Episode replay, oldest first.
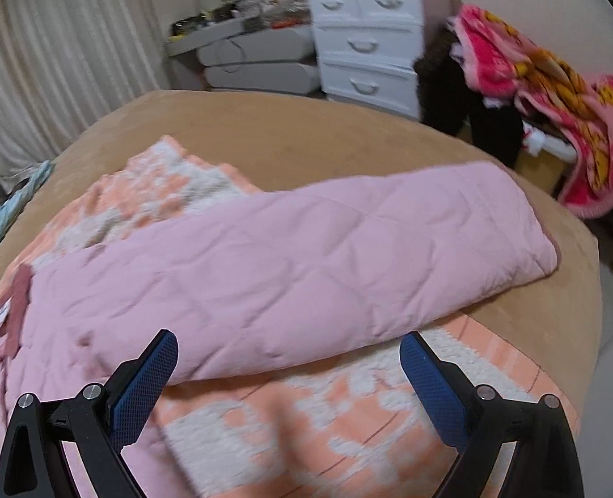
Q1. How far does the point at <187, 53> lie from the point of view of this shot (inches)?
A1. 74.4 inches

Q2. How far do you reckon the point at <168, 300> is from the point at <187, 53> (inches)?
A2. 106.9 inches

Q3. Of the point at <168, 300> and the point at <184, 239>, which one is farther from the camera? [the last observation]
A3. the point at <184, 239>

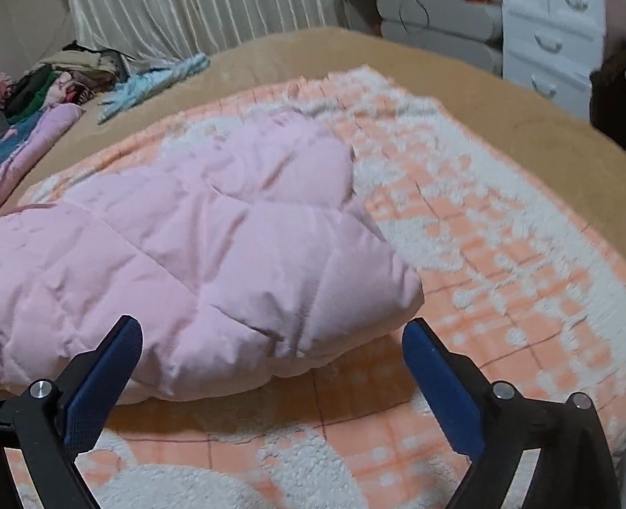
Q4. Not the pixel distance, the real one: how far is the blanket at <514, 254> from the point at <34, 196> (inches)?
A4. 37.8 inches

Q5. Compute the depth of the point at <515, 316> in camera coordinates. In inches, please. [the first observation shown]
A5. 6.5 inches

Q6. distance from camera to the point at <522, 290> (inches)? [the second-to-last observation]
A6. 7.0 inches

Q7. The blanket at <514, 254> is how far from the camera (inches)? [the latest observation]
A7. 10.0 inches

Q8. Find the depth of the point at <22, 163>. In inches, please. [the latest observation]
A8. 30.1 inches

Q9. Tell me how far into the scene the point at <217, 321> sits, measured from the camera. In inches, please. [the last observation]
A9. 6.6 inches

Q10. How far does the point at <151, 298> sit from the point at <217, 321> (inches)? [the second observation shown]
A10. 1.9 inches

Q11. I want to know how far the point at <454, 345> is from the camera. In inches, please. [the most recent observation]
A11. 8.3 inches

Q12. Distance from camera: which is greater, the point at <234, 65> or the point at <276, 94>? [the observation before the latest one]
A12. the point at <234, 65>

